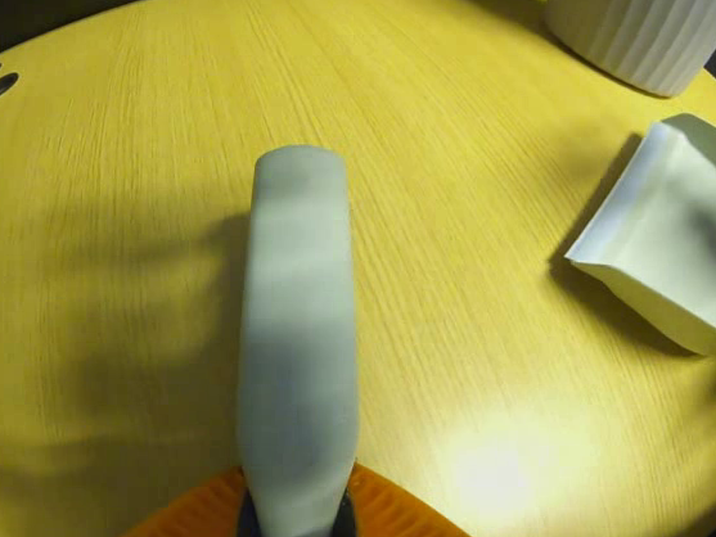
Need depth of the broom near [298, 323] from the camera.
10.8 cm, roughly.
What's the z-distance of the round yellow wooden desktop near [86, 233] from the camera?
19.0 cm, roughly.
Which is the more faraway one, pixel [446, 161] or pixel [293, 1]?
It's pixel [293, 1].
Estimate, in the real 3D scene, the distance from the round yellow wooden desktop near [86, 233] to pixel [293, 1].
About 30.8 cm apart.
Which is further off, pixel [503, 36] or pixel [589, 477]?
Looks like pixel [503, 36].
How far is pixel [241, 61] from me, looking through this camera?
It's about 26.1 cm away.
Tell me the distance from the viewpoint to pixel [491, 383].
17.6 cm from the camera.
